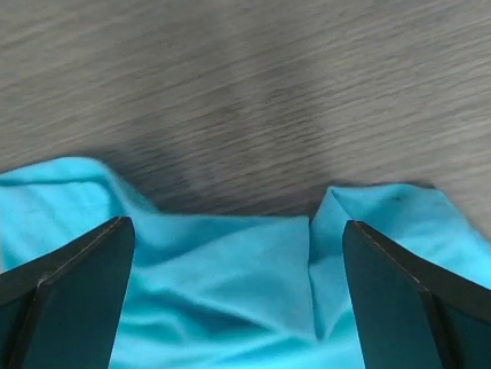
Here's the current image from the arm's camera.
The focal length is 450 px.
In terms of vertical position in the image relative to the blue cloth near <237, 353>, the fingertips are further up.
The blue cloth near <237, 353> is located 7.8 centimetres from the end effector's fingertips.
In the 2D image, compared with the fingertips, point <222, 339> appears lower.
